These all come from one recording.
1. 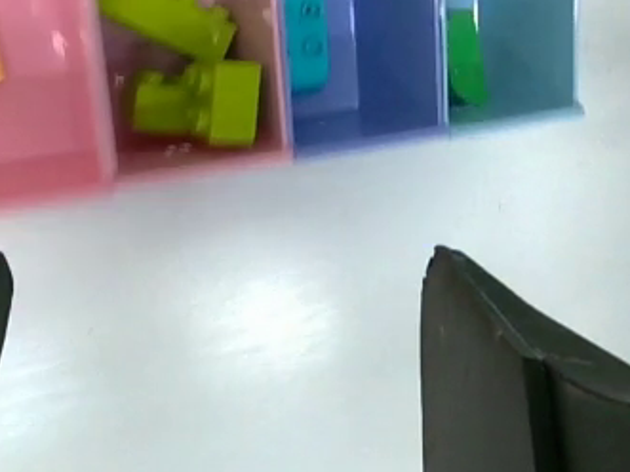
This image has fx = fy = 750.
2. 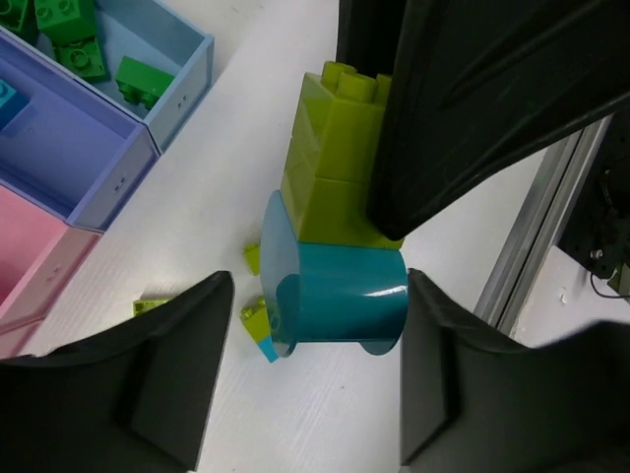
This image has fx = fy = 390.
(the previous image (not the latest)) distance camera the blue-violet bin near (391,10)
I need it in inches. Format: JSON {"value_in": 14}
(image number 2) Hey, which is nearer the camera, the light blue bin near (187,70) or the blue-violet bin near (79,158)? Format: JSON {"value": "light blue bin"}
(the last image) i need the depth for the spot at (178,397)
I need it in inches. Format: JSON {"value_in": 4}
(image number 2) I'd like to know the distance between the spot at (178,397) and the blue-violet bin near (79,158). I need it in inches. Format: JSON {"value_in": 10}
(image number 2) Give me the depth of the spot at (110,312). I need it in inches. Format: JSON {"value_in": 12}
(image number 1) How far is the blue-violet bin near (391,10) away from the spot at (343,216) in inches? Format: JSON {"value_in": 4}
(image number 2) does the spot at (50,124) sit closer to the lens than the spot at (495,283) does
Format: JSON {"value": true}
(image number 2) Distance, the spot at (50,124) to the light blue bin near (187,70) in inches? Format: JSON {"value_in": 5}
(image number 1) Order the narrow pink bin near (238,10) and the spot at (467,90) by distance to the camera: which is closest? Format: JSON {"value": "narrow pink bin near (238,10)"}
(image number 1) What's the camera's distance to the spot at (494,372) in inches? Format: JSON {"value_in": 4}
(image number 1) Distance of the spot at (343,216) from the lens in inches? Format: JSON {"value_in": 16}
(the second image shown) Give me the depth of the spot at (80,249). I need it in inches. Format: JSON {"value_in": 11}
